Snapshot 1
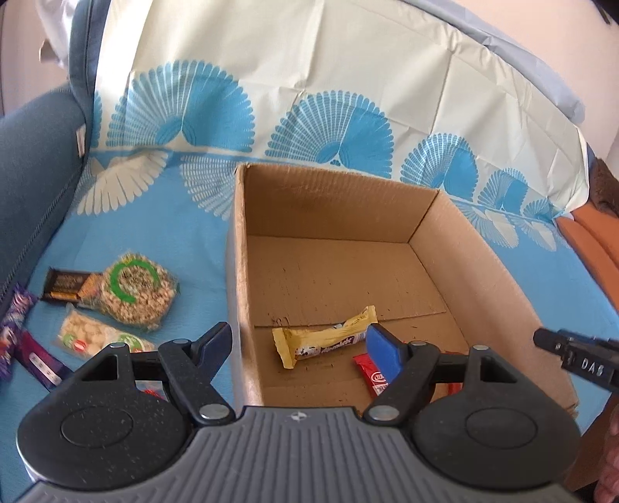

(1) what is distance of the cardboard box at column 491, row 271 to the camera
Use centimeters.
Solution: 27.2 centimetres.
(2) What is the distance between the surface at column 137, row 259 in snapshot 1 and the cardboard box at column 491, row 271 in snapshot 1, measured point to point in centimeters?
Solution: 39.5 centimetres.
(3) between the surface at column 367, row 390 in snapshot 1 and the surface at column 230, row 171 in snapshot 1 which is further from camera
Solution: The surface at column 230, row 171 in snapshot 1.
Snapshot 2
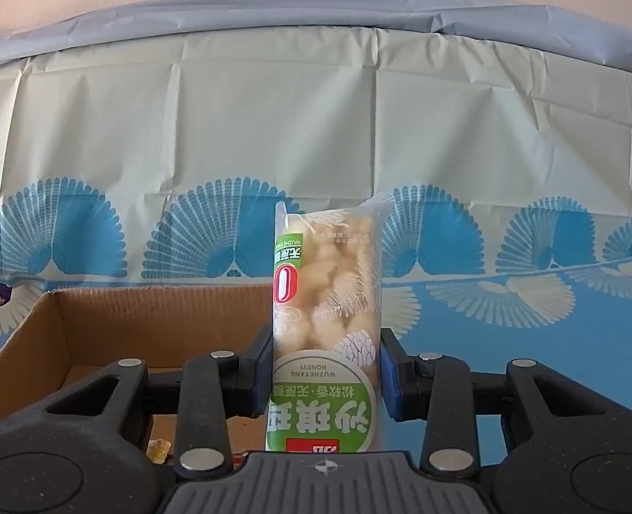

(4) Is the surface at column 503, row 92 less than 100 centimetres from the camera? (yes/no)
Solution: Yes.
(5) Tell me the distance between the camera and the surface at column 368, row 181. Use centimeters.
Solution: 67.3 centimetres.
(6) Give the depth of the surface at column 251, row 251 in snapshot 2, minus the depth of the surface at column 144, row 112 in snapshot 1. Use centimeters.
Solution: 27.8 centimetres.
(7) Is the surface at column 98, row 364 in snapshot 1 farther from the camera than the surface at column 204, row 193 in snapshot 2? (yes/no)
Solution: No.
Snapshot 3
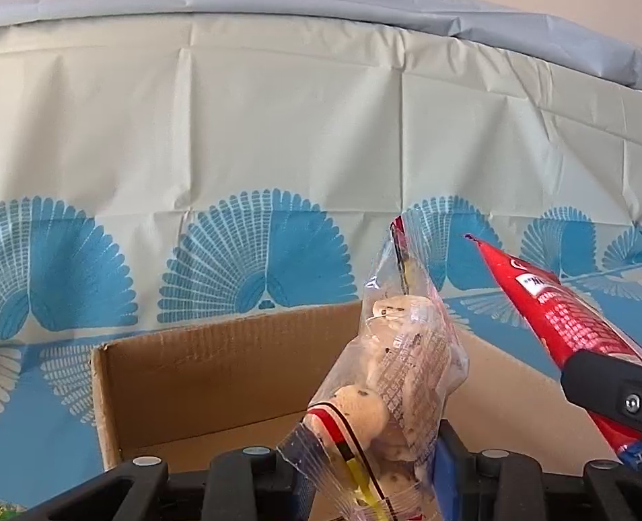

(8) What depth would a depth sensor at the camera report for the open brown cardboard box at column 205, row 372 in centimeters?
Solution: 39.0 centimetres.
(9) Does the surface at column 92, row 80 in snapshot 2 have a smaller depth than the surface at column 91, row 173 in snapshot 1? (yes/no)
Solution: No.
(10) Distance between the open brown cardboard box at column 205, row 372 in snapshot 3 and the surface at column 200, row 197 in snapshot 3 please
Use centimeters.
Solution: 27.0 centimetres.
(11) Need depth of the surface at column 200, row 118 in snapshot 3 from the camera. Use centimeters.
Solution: 59.8 centimetres.
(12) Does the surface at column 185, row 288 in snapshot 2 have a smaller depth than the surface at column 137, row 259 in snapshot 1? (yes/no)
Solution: No.
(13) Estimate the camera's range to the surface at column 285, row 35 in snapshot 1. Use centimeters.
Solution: 39.6 centimetres.
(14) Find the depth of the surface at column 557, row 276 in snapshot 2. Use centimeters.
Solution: 70.7 centimetres.
